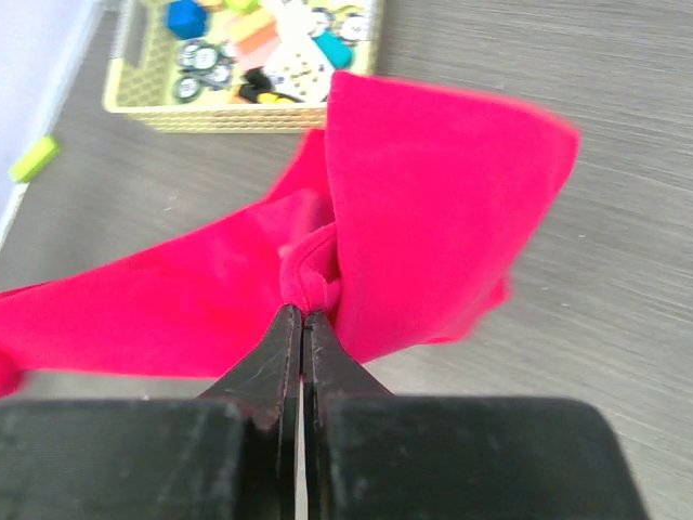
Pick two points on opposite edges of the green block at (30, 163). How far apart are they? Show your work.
True size ≈ 8.1 cm
Edge pixels: (14, 180), (54, 140)
Apparent size = √((54 - 14)² + (180 - 140)²) = 57 px
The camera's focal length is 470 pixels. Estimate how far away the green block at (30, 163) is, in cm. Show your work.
Distance from the camera = focal length × true size / apparent size = 470 × 8.1 / 57 = 66.8 cm
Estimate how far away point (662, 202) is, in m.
0.404
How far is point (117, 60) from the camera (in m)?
0.525
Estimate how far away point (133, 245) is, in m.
0.579
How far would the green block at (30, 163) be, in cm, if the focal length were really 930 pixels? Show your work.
Distance from the camera = focal length × true size / apparent size = 930 × 8.1 / 57 = 132.2 cm
